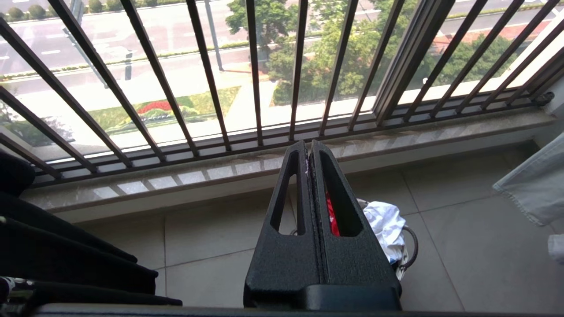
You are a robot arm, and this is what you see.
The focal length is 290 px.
The Euclidean distance from the surface at x=338, y=46 to the surface at x=519, y=49 measures 86.2 cm.
Between the surface at x=165, y=145 and the surface at x=338, y=46, the lens is nearest to the surface at x=338, y=46.
In this image, the depth of the surface at x=70, y=131 is roughly 100.4 cm.
Depth comparison of the surface at x=519, y=49 and the surface at x=72, y=138: the farther is the surface at x=519, y=49.
The real-world distance between the surface at x=70, y=131 and the surface at x=165, y=145 is approximately 32.4 cm.
The surface at x=41, y=159 and the surface at x=72, y=138 are 20.1 cm apart.
The camera sees the surface at x=200, y=107 at a depth of 107.9 cm.
